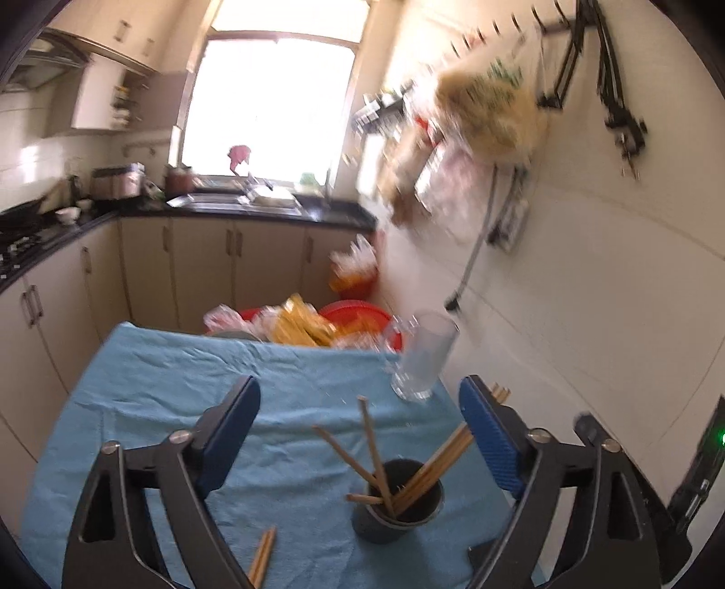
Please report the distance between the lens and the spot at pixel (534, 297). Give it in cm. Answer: 45.9
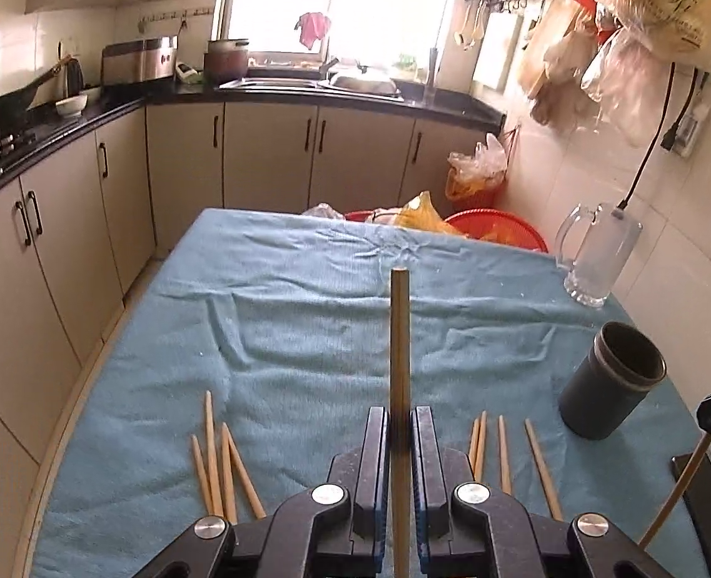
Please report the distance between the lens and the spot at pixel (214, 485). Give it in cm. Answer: 24.4
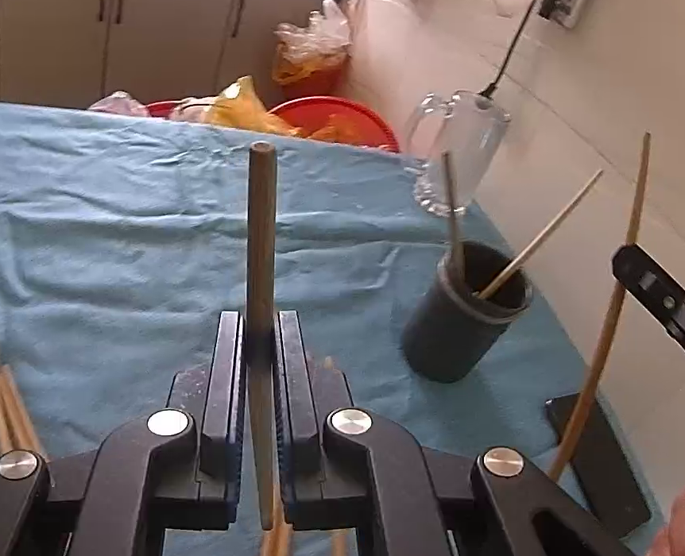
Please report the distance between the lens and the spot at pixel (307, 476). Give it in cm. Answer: 7.2
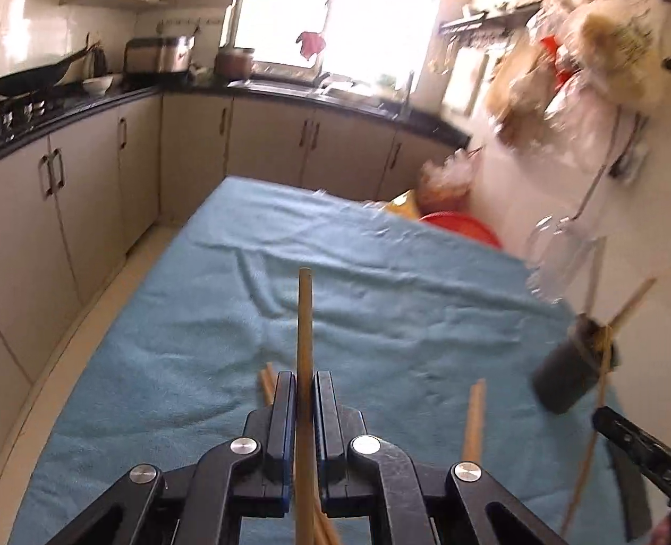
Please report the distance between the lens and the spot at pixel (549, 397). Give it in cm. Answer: 30.8
